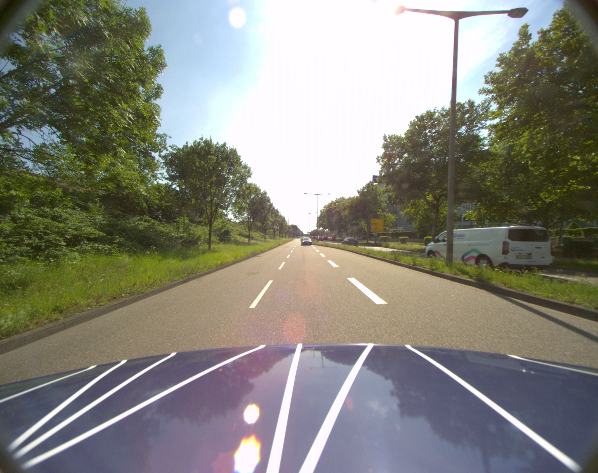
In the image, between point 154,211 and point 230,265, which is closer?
point 230,265

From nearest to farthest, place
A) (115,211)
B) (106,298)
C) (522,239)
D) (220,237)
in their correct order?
1. (106,298)
2. (522,239)
3. (115,211)
4. (220,237)

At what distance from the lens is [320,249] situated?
26.4 m

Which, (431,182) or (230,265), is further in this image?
(431,182)

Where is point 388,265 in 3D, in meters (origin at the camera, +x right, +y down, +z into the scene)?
(4.90, 1.45, 11.68)

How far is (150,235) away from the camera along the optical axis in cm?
1607

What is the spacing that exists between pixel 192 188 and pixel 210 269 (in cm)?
1092

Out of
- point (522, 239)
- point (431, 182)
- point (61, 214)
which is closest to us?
point (522, 239)

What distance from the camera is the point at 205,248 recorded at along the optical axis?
20319mm

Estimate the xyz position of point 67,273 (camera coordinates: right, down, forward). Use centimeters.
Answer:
(-857, 127, 772)

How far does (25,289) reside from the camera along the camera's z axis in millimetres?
5944

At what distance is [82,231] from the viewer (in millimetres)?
10705

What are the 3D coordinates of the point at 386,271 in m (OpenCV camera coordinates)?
(3.92, 1.48, 9.50)

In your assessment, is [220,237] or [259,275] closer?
[259,275]

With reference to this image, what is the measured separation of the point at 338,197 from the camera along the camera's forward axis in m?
78.1

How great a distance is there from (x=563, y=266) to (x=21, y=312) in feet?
48.8

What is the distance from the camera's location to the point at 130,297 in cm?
571

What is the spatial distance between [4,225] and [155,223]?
8.87 meters

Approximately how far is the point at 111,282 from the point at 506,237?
14427mm

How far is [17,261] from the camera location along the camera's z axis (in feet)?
24.2

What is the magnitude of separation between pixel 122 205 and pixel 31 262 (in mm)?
12324

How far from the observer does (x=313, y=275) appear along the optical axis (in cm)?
922

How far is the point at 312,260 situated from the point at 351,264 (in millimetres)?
3384
